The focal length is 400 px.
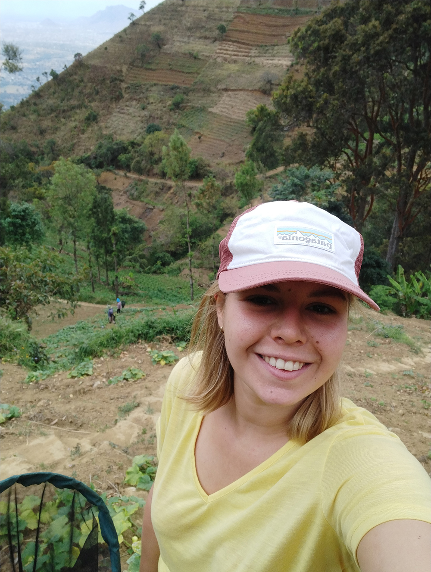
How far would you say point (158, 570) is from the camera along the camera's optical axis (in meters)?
1.50

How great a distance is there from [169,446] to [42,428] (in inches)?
119

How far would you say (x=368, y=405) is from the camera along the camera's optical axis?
417cm

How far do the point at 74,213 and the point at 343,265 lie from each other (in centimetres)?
2517

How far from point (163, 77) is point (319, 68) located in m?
44.2

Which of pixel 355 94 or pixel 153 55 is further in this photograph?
pixel 153 55

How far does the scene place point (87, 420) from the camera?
4.13 meters

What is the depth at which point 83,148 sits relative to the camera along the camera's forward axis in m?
44.3

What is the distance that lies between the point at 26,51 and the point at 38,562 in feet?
241

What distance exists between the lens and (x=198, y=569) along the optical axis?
112 centimetres

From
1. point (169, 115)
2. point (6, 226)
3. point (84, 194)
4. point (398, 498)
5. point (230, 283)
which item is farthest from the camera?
point (169, 115)

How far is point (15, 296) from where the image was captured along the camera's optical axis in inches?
339

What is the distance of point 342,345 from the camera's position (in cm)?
103

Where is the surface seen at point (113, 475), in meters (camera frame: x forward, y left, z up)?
(3.05, 0.77, -1.43)

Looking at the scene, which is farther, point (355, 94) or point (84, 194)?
point (84, 194)

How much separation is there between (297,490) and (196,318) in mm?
738

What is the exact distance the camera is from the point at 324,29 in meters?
12.9

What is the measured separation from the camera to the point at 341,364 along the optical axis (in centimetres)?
123

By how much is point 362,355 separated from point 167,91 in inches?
2015

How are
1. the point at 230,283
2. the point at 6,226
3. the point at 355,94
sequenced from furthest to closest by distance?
the point at 6,226 > the point at 355,94 > the point at 230,283

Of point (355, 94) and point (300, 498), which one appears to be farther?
point (355, 94)

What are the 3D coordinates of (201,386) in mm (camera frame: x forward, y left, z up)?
(1390, 48, -347)

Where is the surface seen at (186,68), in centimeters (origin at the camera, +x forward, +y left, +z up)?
(5200, 375, 2807)
